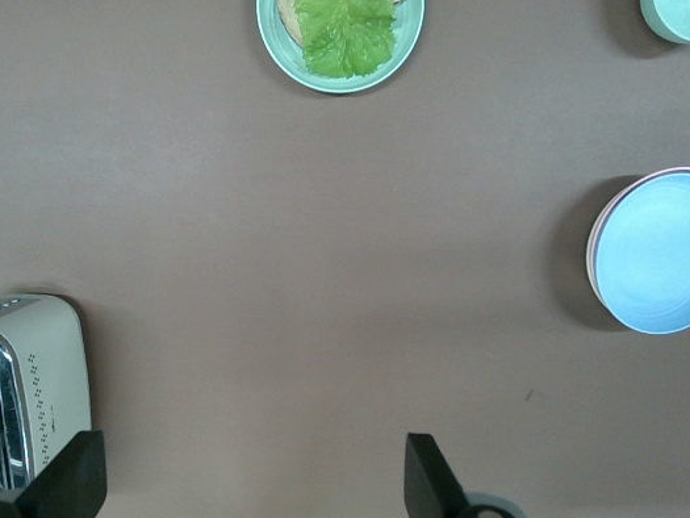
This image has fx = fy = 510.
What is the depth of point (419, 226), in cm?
66.0
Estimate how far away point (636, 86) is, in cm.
63.1
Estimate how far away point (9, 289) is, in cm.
67.8
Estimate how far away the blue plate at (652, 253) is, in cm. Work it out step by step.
Physical span ≈ 19.9 cm
Opposite edges: (644, 176), (644, 333)
Span in pixels = 333 - 176 = 157 px
Depth = focal length * physical span / span in pixels = 510 * 19.9 / 157 = 64.6 cm
